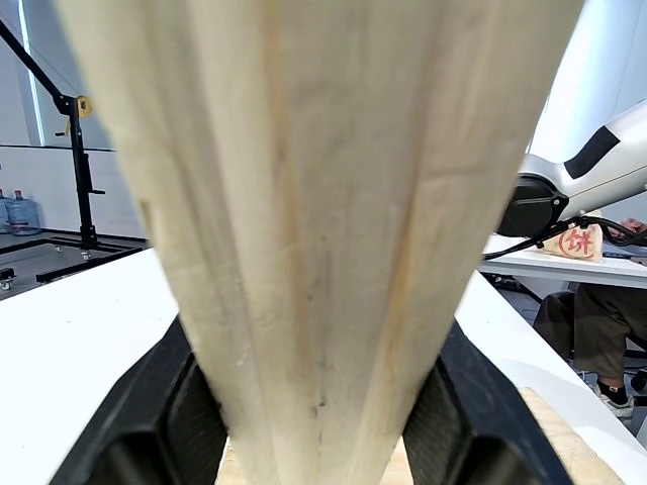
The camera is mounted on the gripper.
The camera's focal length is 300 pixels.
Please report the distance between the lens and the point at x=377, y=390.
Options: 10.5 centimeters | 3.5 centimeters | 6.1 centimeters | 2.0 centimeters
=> 6.1 centimeters
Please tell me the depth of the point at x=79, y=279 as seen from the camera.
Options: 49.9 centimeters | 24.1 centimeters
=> 49.9 centimeters
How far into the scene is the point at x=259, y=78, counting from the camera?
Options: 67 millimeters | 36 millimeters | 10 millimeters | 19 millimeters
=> 36 millimeters
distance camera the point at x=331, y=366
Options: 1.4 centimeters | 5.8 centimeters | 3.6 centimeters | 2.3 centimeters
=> 5.8 centimeters
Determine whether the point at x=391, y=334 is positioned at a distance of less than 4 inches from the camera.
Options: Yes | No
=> Yes
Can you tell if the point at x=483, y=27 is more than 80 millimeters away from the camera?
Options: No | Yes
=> No
